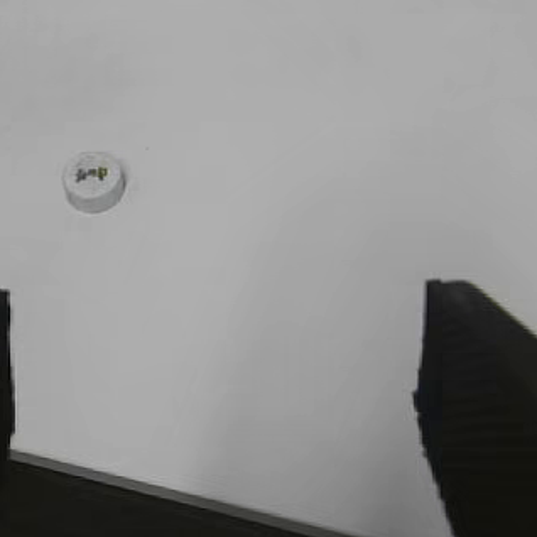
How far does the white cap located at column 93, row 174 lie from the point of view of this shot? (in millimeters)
405

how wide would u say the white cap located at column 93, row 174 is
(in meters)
0.029

